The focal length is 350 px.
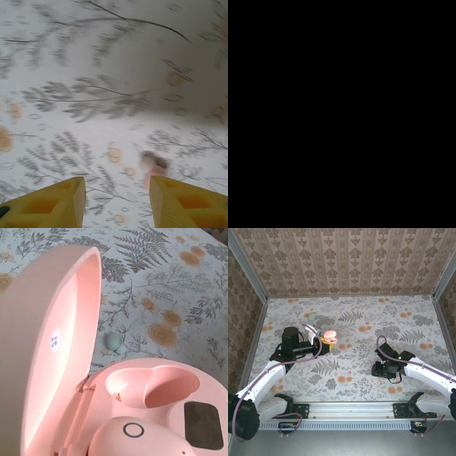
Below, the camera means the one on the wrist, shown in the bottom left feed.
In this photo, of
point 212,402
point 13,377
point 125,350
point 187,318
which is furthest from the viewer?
point 187,318

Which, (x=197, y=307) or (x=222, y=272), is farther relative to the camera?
(x=222, y=272)

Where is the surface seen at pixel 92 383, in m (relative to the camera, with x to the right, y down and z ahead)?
(-0.005, 0.011, 0.092)

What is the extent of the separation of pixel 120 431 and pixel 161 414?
0.057 ft

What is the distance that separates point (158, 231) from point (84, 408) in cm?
59.4

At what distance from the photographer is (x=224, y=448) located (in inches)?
2.86

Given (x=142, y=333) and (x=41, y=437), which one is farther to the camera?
(x=142, y=333)

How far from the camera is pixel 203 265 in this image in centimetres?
60.4

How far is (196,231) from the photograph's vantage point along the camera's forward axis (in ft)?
2.237

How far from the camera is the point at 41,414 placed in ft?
0.247

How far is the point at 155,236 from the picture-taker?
2.006 ft

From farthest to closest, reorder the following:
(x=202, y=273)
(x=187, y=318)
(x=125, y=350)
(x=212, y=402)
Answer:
(x=202, y=273)
(x=187, y=318)
(x=125, y=350)
(x=212, y=402)

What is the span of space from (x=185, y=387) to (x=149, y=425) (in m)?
0.030

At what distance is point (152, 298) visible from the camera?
19.35 inches

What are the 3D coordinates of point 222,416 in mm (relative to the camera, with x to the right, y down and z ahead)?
(26, 18, 82)

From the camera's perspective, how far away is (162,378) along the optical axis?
10.1 cm

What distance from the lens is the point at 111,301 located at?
1.498ft

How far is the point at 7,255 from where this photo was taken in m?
0.450

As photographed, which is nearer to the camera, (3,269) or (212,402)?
(212,402)

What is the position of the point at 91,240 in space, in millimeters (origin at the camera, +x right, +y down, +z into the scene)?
(-35, -157, 537)

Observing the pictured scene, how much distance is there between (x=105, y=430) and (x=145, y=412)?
0.017m

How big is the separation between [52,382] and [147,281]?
1.469 ft

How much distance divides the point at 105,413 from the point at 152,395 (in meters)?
0.024
